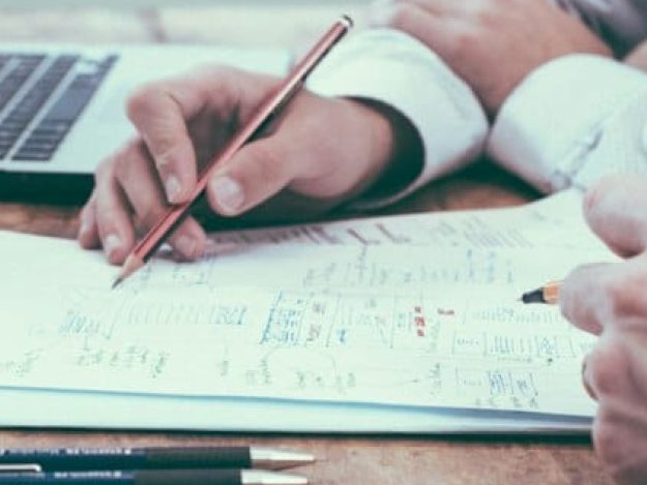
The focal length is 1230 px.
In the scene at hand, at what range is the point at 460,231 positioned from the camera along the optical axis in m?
0.74

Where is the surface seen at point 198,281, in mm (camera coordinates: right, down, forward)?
(-66, 21, 649)

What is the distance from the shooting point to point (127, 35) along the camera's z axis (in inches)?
48.6

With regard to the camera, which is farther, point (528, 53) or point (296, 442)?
point (528, 53)

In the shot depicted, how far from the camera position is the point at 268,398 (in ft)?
1.73

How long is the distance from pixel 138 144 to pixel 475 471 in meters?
0.31

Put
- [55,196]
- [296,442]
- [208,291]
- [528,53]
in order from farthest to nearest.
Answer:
1. [528,53]
2. [55,196]
3. [208,291]
4. [296,442]

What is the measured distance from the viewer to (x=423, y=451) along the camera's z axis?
0.52 meters

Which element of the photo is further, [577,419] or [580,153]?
[580,153]

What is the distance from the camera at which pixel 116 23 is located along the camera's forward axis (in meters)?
1.29

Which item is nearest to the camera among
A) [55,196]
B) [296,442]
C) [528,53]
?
[296,442]

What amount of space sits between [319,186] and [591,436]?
27cm

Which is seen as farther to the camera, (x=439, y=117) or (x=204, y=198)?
(x=439, y=117)

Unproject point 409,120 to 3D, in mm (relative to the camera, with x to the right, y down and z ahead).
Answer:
(55, -80, 823)

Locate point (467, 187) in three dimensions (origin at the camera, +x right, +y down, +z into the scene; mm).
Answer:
(97, -37, 865)

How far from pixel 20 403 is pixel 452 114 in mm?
436

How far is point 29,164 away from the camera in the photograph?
30.9 inches

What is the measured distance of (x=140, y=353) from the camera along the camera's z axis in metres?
0.56

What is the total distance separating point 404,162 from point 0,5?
1.16 m

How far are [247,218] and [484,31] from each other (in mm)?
291

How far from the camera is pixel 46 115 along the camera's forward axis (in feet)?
2.90

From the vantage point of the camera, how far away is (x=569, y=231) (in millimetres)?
745

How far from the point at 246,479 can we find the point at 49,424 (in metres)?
0.09
